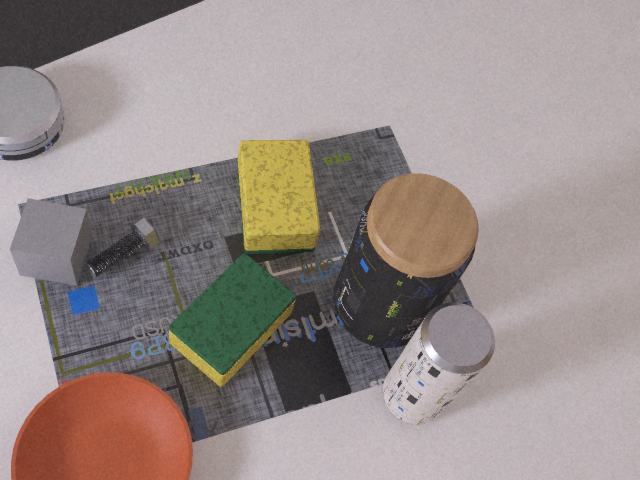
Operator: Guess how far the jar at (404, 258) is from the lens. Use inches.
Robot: 22.8 in
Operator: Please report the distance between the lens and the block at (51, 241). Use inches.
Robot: 25.9 in
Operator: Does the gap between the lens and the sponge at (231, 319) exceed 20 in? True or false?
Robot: true
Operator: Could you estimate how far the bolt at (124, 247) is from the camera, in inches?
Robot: 27.4 in
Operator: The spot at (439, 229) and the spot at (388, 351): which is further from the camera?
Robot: the spot at (388, 351)
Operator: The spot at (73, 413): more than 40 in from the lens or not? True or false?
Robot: false
